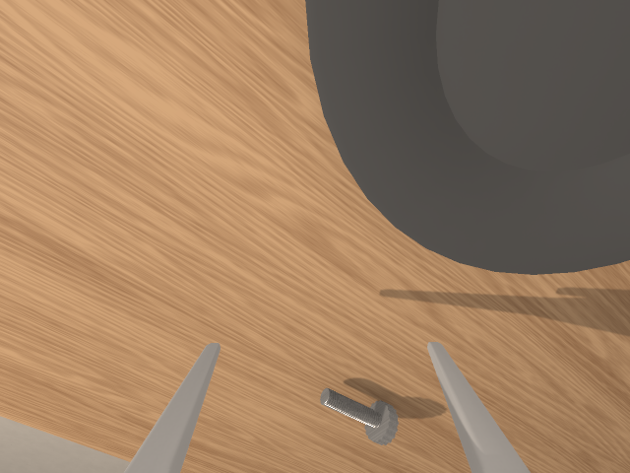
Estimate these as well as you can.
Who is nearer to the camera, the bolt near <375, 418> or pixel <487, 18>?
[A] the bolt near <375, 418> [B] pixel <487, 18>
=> B
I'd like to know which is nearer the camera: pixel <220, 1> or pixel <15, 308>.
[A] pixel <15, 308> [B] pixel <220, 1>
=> B
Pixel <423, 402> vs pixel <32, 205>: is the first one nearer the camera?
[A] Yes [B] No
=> B
